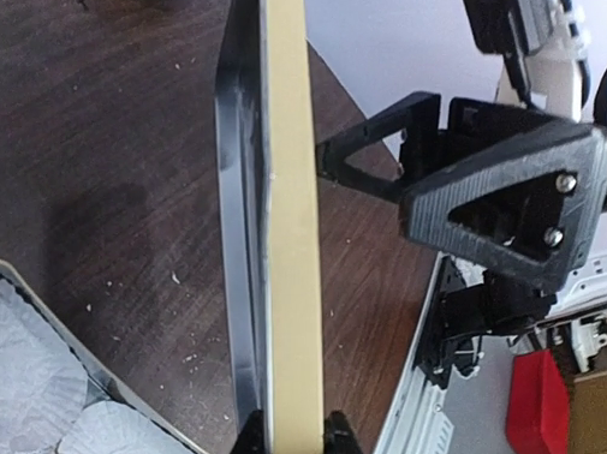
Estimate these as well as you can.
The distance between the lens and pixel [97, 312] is 22.2 cm.
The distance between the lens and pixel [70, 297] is 21.3 cm.
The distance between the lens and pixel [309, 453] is 7.1 cm.
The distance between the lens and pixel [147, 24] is 32.8 cm.
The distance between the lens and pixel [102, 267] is 23.5 cm.
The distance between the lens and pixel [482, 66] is 51.4 cm.
